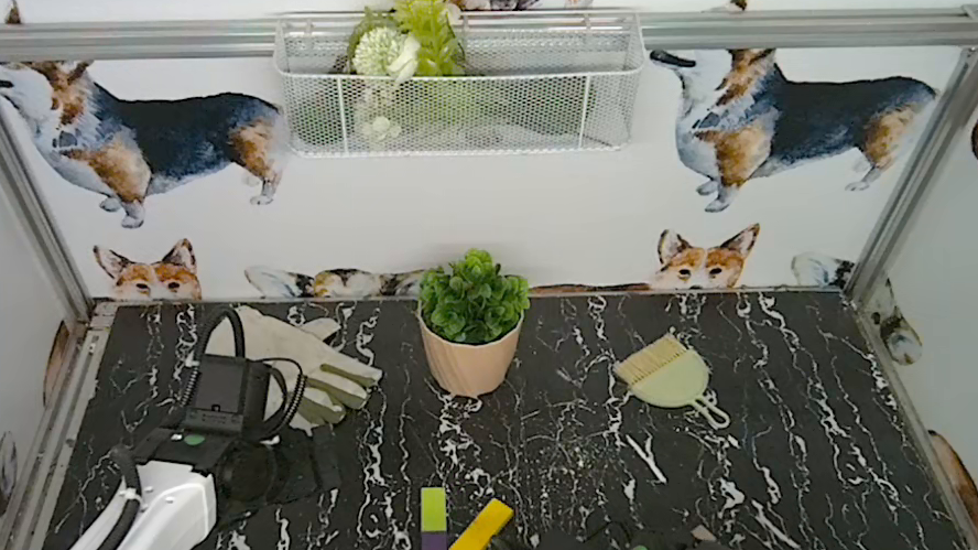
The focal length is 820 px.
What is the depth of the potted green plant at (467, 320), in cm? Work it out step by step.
Opposite edges: (450, 392), (484, 248)
Actual size ≈ 19.3 cm
Size in pixels = √((484 − 450)² + (392 − 248)²) = 148 px
Depth = focal length × actual size ÷ size in pixels = 820 × 19.3 ÷ 148 = 106.9 cm
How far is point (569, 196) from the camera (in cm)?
114.9
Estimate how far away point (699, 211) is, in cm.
116.9
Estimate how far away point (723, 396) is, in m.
1.126
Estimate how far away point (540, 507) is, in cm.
101.0
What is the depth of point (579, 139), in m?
0.920
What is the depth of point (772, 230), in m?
1.204
